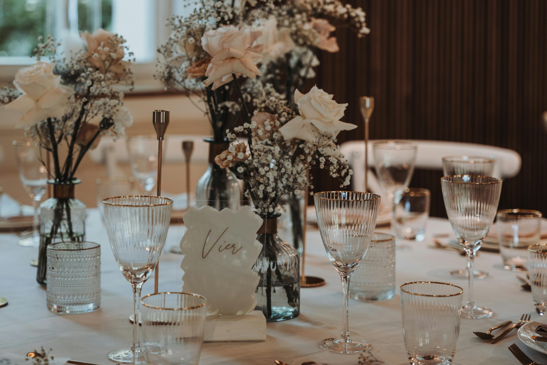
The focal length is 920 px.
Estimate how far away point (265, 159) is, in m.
1.225
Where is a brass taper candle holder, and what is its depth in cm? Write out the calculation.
Position in the image: (366, 117)
Edge pixels: (366, 191), (367, 96)
Size in pixels = √((367 - 366)² + (191 - 96)²) = 95 px
Real size ≈ 15.1 cm
Depth = focal length · real size / size in pixels = 920 · 15.1 / 95 = 146.2 cm
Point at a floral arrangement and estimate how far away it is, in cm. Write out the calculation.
Position in the image: (287, 148)
Edge pixels: (242, 179), (346, 105)
Size in pixels = √((346 - 242)² + (179 - 105)²) = 128 px
Real size ≈ 17.2 cm
Depth = focal length · real size / size in pixels = 920 · 17.2 / 128 = 123.6 cm
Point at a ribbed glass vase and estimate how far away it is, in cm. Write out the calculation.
Position in the image: (277, 275)
Edge pixels: (271, 215), (282, 319)
Size in pixels = √((282 - 271)² + (319 - 215)²) = 105 px
Real size ≈ 14.2 cm
Depth = focal length · real size / size in pixels = 920 · 14.2 / 105 = 124.4 cm
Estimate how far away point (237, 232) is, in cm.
120.8
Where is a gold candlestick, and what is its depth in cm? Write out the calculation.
Position in the image: (160, 133)
Edge pixels: (155, 292), (160, 110)
Size in pixels = √((160 - 155)² + (292 - 110)²) = 182 px
Real size ≈ 23.4 cm
Depth = focal length · real size / size in pixels = 920 · 23.4 / 182 = 118.3 cm
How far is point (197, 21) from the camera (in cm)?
145.5
